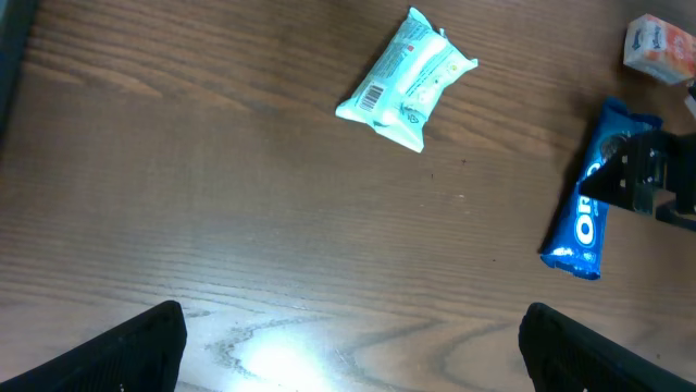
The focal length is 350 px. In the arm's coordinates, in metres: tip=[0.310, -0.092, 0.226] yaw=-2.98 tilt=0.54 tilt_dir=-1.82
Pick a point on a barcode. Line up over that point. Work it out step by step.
Barcode: at (371, 97)
Going straight down, the gripper lands at: (289, 240)
Offset right in the image ≈ 0.065 m
Offset up in the image ≈ 0.127 m
Image right, in the arm's axes = (cos(yaw), sin(yaw)) = (cos(-2.98), sin(-2.98)) = (-0.987, -0.161)
Image up, in the arm's axes = (-sin(yaw), cos(yaw)) = (0.161, -0.987)
Move = offset right * image right + offset up * image up = 0.065 * (-0.987, -0.161) + 0.127 * (0.161, -0.987) = (-0.044, -0.136) m
Goal = tip + move = (0.310, -0.092) + (-0.044, -0.136) = (0.266, -0.228) m
Length of the move = sqrt((-0.044)^2 + (-0.136)^2) = 0.143 m
Already lined up (within 0.02 m)? 0.143 >= 0.02, so no
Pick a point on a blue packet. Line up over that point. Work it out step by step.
Blue packet: at (571, 254)
Going straight down, the gripper lands at: (289, 240)
Offset right in the image ≈ 0.284 m
Offset up in the image ≈ -0.013 m
Image right, in the arm's axes = (cos(yaw), sin(yaw)) = (cos(-2.98), sin(-2.98)) = (-0.987, -0.161)
Image up, in the arm's axes = (-sin(yaw), cos(yaw)) = (0.161, -0.987)
Move = offset right * image right + offset up * image up = 0.284 * (-0.987, -0.161) + (-0.013) * (0.161, -0.987) = (-0.282, -0.033) m
Goal = tip + move = (0.310, -0.092) + (-0.282, -0.033) = (0.028, -0.125) m
Length of the move = sqrt((-0.282)^2 + (-0.033)^2) = 0.284 m
Already lined up (within 0.02 m)? 0.284 >= 0.02, so no
